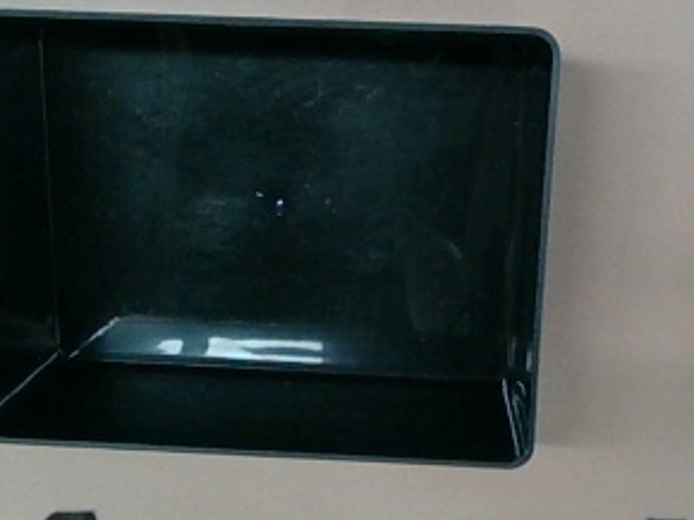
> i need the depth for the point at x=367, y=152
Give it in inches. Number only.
22.7
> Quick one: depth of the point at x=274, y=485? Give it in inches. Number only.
25.4
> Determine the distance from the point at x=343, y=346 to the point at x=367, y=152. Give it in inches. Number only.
5.1
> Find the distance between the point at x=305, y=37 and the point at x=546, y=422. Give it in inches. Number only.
11.5
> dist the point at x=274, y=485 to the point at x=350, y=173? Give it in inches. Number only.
8.7
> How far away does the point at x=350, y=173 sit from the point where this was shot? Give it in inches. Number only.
22.8
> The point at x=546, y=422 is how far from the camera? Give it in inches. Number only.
23.9
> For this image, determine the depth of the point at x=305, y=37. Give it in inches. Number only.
22.0
